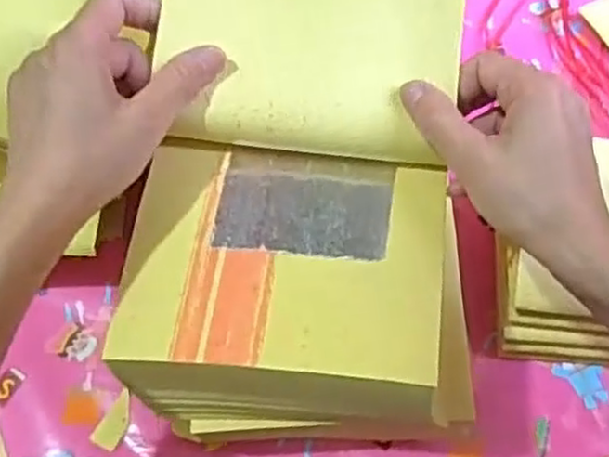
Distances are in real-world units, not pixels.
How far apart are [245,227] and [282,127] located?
56mm

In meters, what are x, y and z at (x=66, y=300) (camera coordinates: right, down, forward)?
(-0.162, 0.050, 0.524)

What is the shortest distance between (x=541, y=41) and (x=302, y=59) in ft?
0.95

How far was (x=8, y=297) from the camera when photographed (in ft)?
1.07

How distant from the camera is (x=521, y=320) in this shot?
45.8 cm

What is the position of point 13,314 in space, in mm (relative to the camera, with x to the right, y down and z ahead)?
(-124, 37, 330)

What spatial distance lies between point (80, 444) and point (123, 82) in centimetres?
23.6

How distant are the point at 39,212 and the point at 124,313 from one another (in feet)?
0.22

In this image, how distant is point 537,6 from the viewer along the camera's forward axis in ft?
2.03

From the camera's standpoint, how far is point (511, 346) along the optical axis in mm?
472

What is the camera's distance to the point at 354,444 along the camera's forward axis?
18.87 inches

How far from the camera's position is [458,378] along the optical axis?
0.43 meters

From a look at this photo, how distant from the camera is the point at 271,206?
39.5cm

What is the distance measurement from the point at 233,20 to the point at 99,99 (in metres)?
0.09

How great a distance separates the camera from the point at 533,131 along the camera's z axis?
1.095ft

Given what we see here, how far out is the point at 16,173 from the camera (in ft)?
1.13

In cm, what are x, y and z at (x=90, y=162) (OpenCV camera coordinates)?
(-9.6, -3.0, 34.7)

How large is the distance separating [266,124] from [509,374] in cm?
24.1
